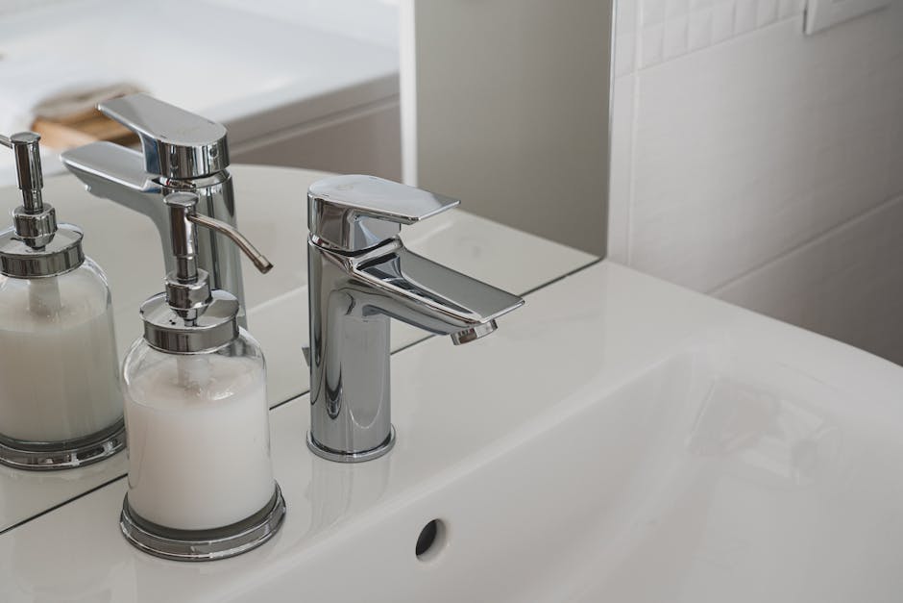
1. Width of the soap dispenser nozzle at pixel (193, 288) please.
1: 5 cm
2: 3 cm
1: 5 cm
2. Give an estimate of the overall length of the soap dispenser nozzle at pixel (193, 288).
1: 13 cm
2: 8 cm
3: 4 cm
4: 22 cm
2: 8 cm
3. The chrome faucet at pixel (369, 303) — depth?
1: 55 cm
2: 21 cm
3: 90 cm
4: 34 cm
3: 90 cm
